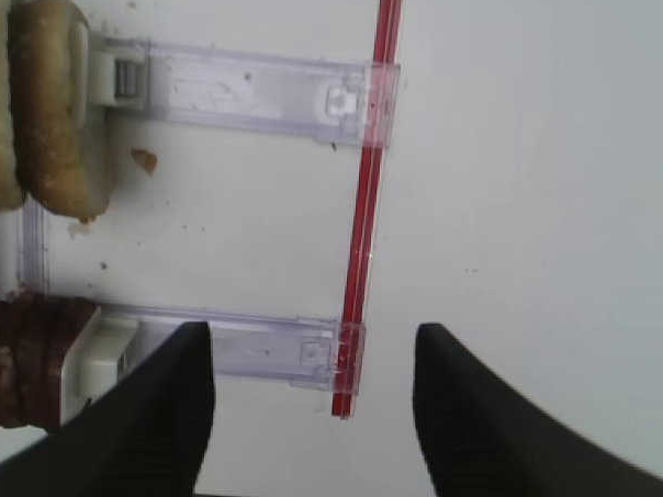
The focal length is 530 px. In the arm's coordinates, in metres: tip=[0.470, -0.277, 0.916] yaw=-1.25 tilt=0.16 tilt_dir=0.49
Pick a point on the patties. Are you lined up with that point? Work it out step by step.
Patties: pixel (10, 366)
Spot straight below the gripper: (320, 215)
Gap right in the image ≈ -0.126 m
Gap up in the image ≈ -0.053 m
Image right, in the arm's axes = (cos(yaw), sin(yaw)) = (cos(-1.25), sin(-1.25)) = (0.315, -0.949)
Image up, in the arm's axes = (-sin(yaw), cos(yaw)) = (0.949, 0.315)
Move = gap right × image right + gap up × image up = -0.126 × (0.315, -0.949) + (-0.053) × (0.949, 0.315) = (-0.090, 0.103) m
Target = tip + move = (0.470, -0.277) + (-0.090, 0.103) = (0.380, -0.174) m
Length of the move = √((-0.090)² + 0.103²) = 0.137 m
Lined up (within 0.02 m)? 0.137 ≥ 0.02, so no
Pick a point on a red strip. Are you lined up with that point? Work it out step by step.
Red strip: pixel (367, 201)
Spot straight below the gripper: (320, 215)
Gap right in the image ≈ 0.024 m
Gap up in the image ≈ 0.008 m
Image right, in the arm's axes = (cos(yaw), sin(yaw)) = (cos(-1.25), sin(-1.25)) = (0.315, -0.949)
Image up, in the arm's axes = (-sin(yaw), cos(yaw)) = (0.949, 0.315)
Move = gap right × image right + gap up × image up = 0.024 × (0.315, -0.949) + 0.008 × (0.949, 0.315) = (0.015, -0.020) m
Target = tip + move = (0.470, -0.277) + (0.015, -0.020) = (0.485, -0.297) m
Length of the move = √(0.015² + (-0.020)²) = 0.025 m
Lined up (within 0.02 m)? 0.025 ≥ 0.02, so no
